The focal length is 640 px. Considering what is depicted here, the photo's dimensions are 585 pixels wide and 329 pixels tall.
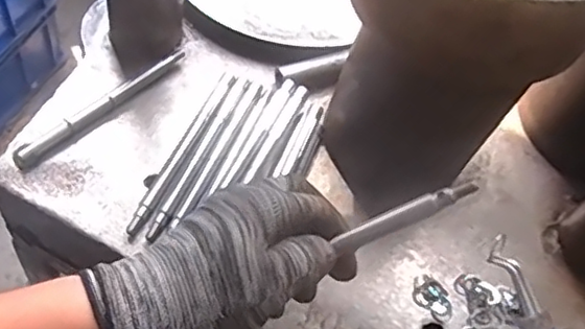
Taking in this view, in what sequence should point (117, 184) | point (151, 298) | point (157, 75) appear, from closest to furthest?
point (151, 298) < point (117, 184) < point (157, 75)

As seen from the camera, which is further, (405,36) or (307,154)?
(307,154)

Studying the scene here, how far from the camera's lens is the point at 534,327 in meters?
0.330

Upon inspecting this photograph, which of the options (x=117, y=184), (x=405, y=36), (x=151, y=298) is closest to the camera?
(x=151, y=298)

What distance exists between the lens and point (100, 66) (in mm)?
523

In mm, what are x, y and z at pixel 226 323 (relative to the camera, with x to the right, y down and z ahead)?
(-34, 79, 317)

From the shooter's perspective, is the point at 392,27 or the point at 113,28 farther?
the point at 113,28

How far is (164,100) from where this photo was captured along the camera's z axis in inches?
20.63

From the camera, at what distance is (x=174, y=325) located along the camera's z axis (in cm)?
31.3

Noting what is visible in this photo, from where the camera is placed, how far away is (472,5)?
1.102ft

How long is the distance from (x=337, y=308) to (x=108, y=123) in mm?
227

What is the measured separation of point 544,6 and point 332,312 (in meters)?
0.236

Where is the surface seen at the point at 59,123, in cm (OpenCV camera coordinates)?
(-18.5, -3.2, 48.5)

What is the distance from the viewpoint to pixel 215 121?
509 mm

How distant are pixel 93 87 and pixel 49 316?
9.89 inches

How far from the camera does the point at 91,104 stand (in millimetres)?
500

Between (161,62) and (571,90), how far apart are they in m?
0.315

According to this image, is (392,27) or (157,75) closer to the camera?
(392,27)

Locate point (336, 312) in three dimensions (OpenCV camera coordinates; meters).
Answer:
(0.028, 0.103, 0.458)

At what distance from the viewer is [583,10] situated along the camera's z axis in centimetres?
34.0

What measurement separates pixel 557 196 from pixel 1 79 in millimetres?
738

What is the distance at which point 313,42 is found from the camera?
0.555m

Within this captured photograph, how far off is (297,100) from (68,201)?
196 mm
